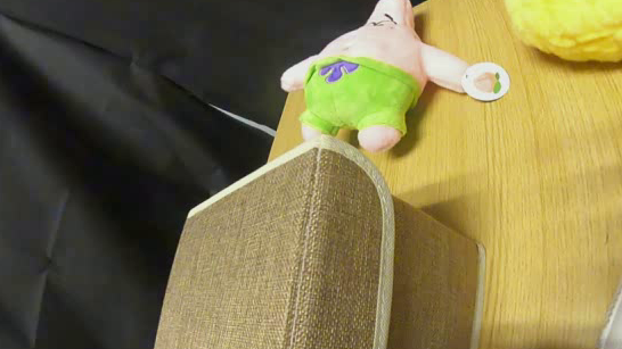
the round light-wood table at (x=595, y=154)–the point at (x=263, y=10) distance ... 0.719m
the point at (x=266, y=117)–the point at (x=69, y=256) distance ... 0.709m
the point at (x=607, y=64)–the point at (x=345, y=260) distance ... 0.309m
